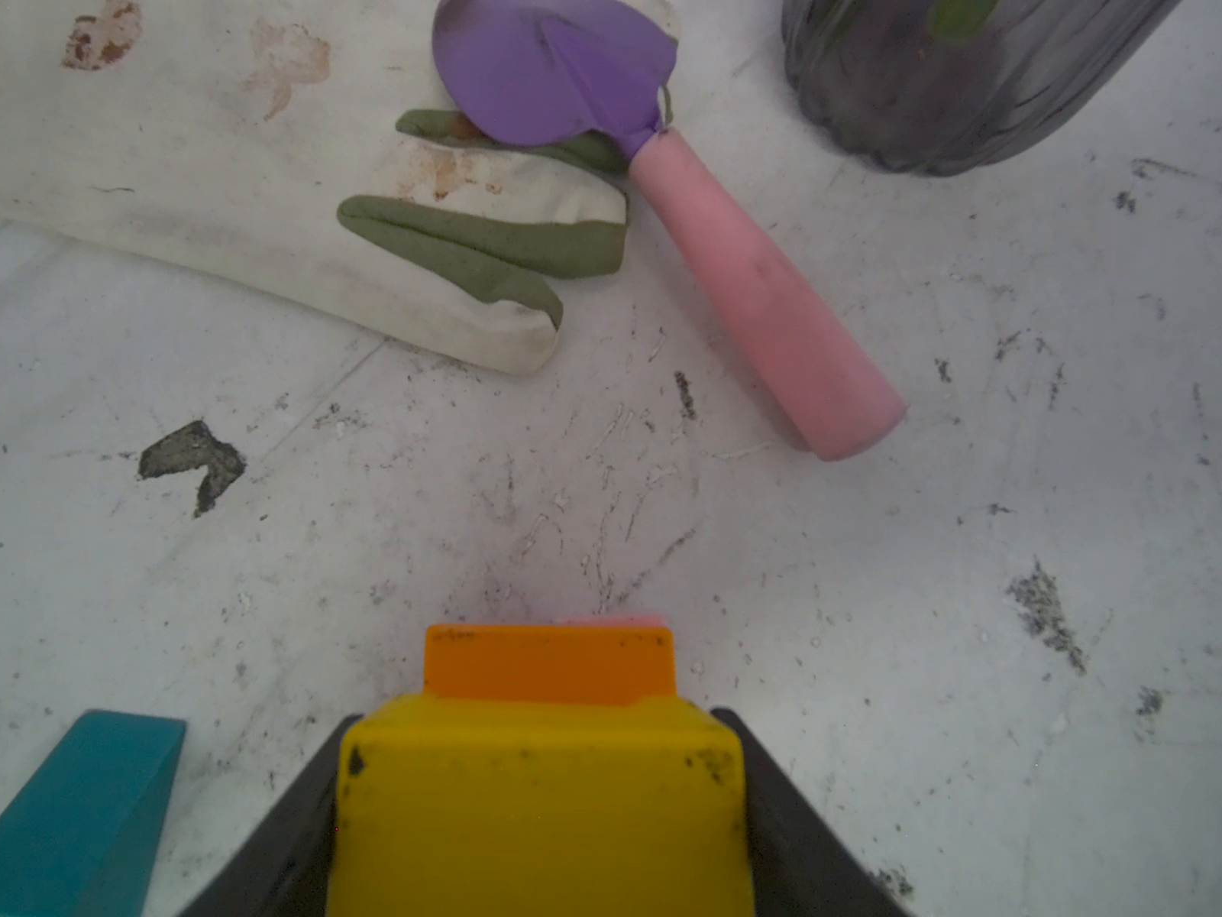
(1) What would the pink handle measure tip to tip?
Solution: Roughly 10.1 cm
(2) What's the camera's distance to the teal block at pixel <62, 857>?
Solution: Roughly 11.6 cm
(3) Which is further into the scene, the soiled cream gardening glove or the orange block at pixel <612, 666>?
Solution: The soiled cream gardening glove
